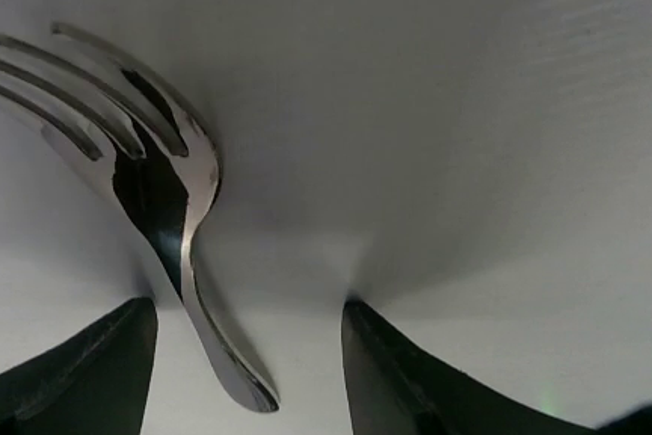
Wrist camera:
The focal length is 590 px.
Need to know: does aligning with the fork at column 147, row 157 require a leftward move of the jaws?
yes
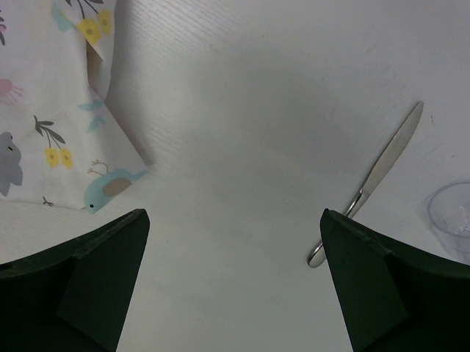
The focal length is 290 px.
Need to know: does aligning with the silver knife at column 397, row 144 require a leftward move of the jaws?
no
